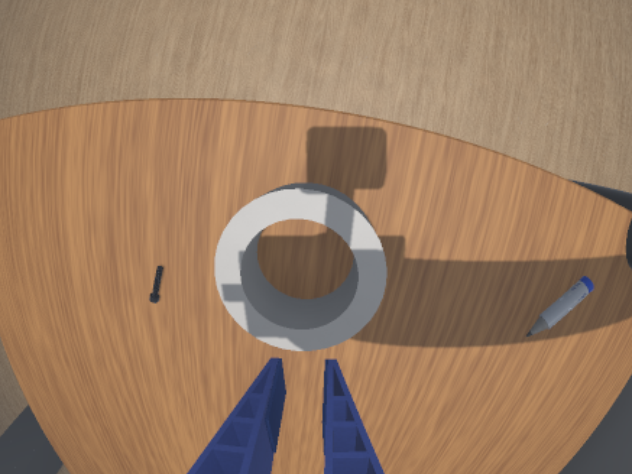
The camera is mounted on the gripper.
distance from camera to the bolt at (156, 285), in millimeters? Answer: Looks like 248 mm.
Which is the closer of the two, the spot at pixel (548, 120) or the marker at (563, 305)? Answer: The marker at (563, 305), I think.
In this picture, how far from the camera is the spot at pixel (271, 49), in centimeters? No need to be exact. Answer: Roughly 77 cm from the viewpoint.
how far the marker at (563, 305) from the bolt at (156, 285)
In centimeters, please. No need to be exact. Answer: Just about 38 cm.
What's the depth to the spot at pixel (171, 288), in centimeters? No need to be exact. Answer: The camera is 26 cm from the spot at pixel (171, 288).
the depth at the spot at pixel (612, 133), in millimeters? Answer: Close to 735 mm.
